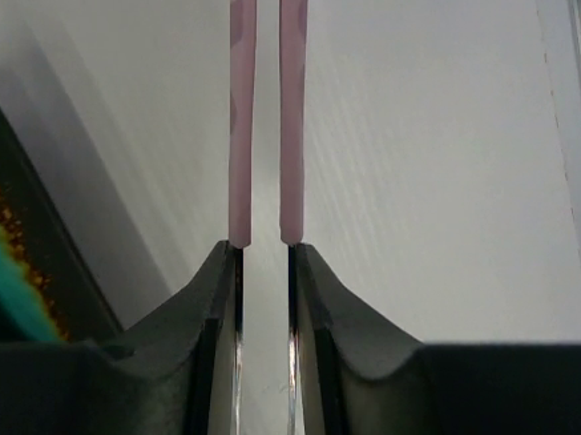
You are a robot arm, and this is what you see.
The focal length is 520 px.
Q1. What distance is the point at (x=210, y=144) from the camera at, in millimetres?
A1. The point at (x=210, y=144) sits about 187 millimetres away.

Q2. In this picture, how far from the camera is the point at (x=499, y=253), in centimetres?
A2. Around 23.3 centimetres.

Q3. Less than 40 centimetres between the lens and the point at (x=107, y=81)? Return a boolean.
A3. true

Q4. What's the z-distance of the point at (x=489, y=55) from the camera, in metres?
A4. Approximately 0.196 metres.

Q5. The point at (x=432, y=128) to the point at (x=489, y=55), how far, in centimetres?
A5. Somewhere around 3.4 centimetres.

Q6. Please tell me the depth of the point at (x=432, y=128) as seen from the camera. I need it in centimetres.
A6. Roughly 20.3 centimetres from the viewpoint.

